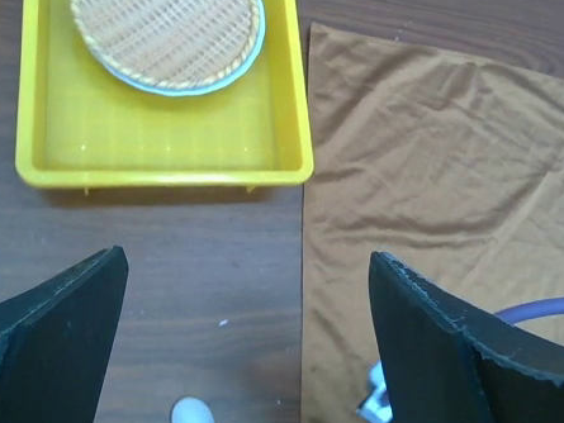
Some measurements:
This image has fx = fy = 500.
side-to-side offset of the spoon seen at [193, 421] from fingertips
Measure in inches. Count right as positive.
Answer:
-2
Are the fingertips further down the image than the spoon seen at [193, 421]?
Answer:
no
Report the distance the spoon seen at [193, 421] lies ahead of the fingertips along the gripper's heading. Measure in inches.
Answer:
2
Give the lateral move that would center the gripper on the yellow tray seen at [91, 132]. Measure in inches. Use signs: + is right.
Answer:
-6
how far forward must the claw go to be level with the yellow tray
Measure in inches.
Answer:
10
